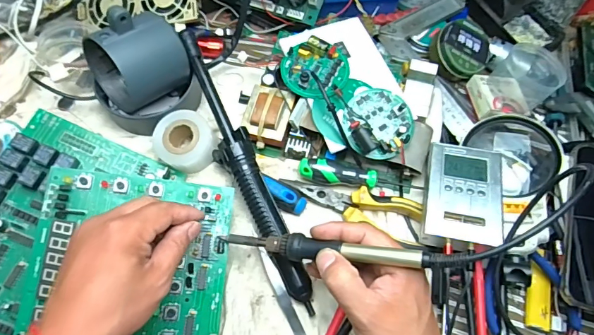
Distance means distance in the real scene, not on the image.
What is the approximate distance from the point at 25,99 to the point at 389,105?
0.404 m

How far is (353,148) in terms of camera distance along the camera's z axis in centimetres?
41.2

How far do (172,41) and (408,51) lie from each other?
0.881ft

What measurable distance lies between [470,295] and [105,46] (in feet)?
1.327

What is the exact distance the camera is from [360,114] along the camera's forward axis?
41.8cm

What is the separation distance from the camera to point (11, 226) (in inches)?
14.88

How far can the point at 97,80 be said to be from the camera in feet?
1.437

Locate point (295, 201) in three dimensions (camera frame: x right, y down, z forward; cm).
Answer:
(-0.2, 3.3, 41.2)

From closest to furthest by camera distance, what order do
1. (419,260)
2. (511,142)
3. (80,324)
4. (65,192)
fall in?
1. (80,324)
2. (419,260)
3. (65,192)
4. (511,142)

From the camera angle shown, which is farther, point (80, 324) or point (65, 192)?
point (65, 192)

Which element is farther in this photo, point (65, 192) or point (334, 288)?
point (65, 192)

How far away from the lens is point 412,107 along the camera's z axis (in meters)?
0.443

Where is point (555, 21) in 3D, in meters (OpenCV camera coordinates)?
(0.328, -0.185, 0.525)

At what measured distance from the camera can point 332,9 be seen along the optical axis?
49.6 cm

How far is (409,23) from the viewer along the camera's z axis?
504 mm

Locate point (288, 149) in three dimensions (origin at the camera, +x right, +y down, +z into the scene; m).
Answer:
(-0.008, -0.019, 0.433)

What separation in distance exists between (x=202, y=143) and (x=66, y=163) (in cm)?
12.8

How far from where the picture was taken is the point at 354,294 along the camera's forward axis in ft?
0.977

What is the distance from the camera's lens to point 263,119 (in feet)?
1.396

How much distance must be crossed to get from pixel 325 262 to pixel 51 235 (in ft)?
0.745

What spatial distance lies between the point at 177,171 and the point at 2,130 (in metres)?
0.178

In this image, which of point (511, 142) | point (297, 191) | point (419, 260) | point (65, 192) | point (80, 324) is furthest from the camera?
point (511, 142)

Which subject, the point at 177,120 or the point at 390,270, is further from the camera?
the point at 177,120
